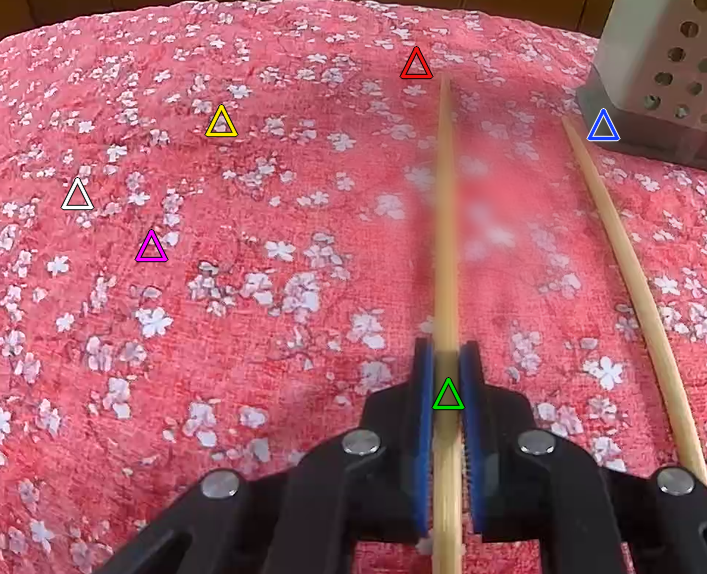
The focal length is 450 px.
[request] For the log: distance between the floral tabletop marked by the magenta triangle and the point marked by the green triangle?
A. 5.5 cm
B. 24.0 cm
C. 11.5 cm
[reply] C.
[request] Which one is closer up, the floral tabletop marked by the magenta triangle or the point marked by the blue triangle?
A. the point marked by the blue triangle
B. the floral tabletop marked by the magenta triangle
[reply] B.
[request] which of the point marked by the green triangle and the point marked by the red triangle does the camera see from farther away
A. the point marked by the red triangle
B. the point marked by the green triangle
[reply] A.
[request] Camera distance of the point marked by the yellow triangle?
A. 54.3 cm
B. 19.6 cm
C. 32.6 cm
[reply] B.
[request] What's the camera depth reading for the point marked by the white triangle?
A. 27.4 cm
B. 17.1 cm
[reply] B.
